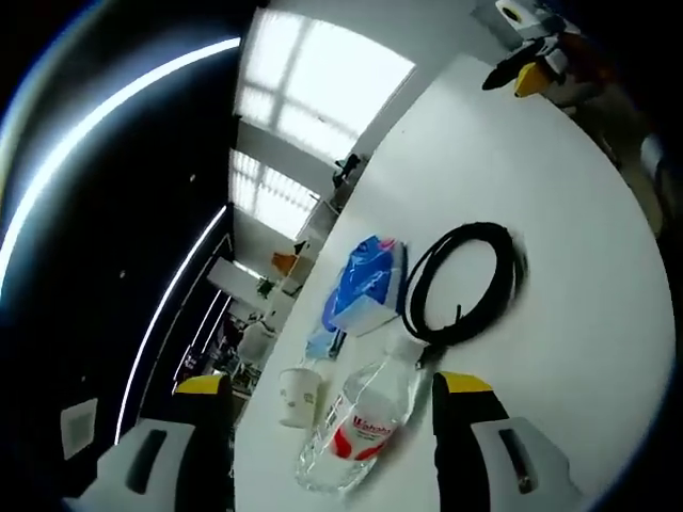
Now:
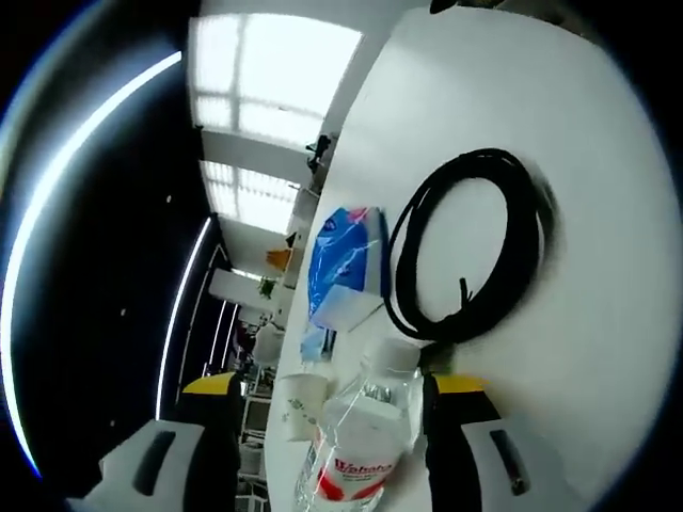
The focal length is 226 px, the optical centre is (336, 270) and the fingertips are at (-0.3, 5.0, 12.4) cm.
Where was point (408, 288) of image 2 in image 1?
[419, 306]
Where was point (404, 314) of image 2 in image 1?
[414, 323]
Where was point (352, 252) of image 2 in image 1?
[379, 273]
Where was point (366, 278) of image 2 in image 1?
[387, 295]
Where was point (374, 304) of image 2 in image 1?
[387, 316]
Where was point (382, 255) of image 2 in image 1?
[401, 280]
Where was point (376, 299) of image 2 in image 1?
[390, 312]
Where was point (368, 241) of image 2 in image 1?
[392, 267]
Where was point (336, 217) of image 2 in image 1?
[369, 242]
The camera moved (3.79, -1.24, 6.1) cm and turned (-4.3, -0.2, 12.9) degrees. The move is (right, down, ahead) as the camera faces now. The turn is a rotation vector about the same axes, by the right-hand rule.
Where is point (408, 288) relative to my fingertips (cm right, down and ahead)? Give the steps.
Match in image 1: (419, 306)
Lens distortion: small
Without the rotation = (419, 306) rotated by (4.3, 0.2, -12.9) degrees = (423, 270)
Shift in y = 270 - 288 = -18 px
Pixels from centre = 270 - 270 = 0 px
Depth = (focal length * move down - pixels from centre * move ahead) / shift = (226 * (-1.24) - 0 * 6.1) / (-18) = (-280.24 - 0) / (-18) = -280.24 / (-18) = 15.6 cm
Right of the camera = (x - centre x) * depth / focal length = (408 - 336) * 15.6 / 226 = 5.0 cm
Down from the camera = (y - centre y) * depth / focal length = (288 - 270) * 15.6 / 226 = 1.2 cm
From the fingertips = (right, down, depth) - fingertips = (5.0, 1.2, 15.6) - (-0.3, 5.0, 12.4) = (5.3, -3.8, 3.2) cm
Between the fingers? no
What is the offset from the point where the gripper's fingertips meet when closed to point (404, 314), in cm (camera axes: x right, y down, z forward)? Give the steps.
Match in image 1: (414, 323)
Lens distortion: small
Without the rotation = (414, 323) rotated by (4.3, 0.2, -12.9) degrees = (422, 287)
Shift in y = 287 - 314 = -27 px
Pixels from centre = 287 - 270 = 17 px
Depth = (focal length * move down - pixels from centre * move ahead) / shift = (226 * (-1.24) - 17 * 6.1) / (-27) = (-280.24 - 103.7) / (-27) = -383.94 / (-27) = 14.2 cm
Right of the camera ≈ 4.5 cm
Down from the camera ≈ 2.9 cm
From the fingertips = (right, down, depth) - fingertips = (4.5, 2.9, 14.2) - (-0.3, 5.0, 12.4) = (4.8, -2.1, 1.8) cm
Between the fingers? no
